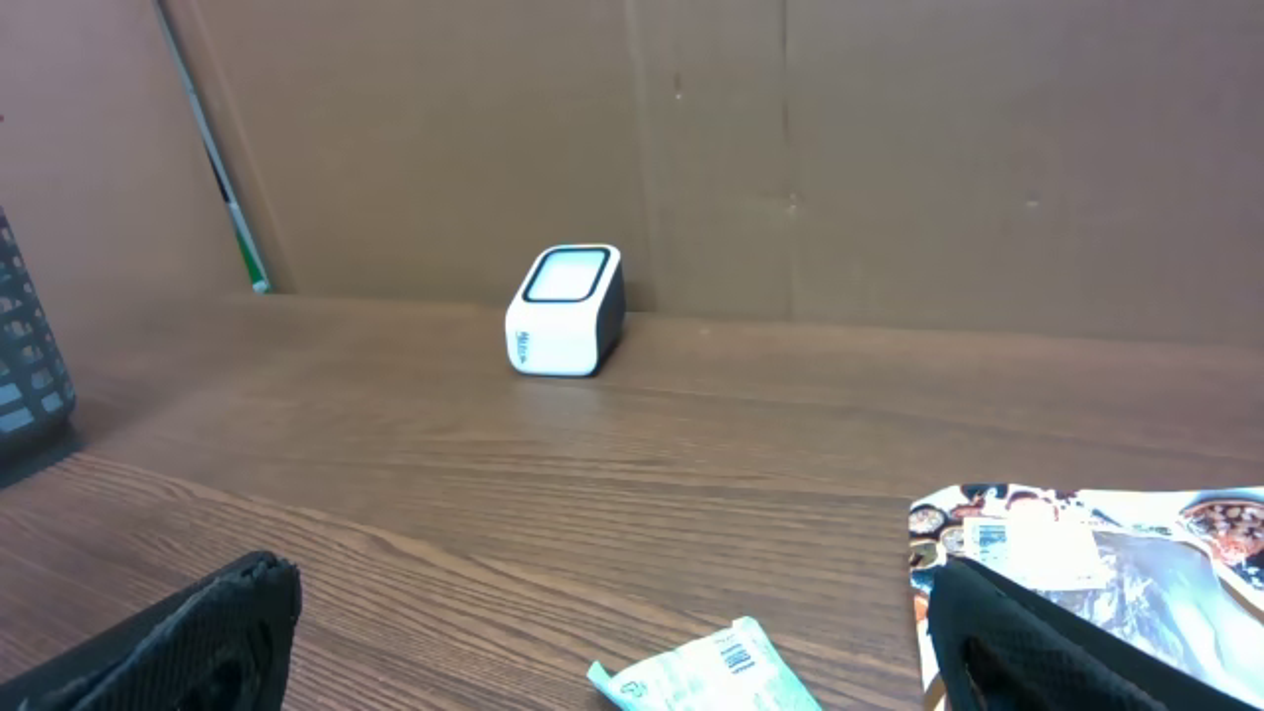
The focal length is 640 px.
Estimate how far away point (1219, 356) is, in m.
0.47
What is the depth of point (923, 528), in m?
0.31
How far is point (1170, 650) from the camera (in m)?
0.23
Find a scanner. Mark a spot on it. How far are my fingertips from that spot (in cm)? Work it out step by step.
Where the fingertips would meet: at (625, 588), depth ≈ 9.5 cm
Scanner: at (567, 309), depth ≈ 56.4 cm
Forward = object depth - fingertip depth = 56.4 - 9.5 = 46.9 cm
Right of the fingertips ≈ -5.1 cm
Down from the fingertips ≈ -7.3 cm
Total distance = √(forward² + right² + down²) = √(46.9² + (-5.1)² + (-7.3)²) = 47.7 cm
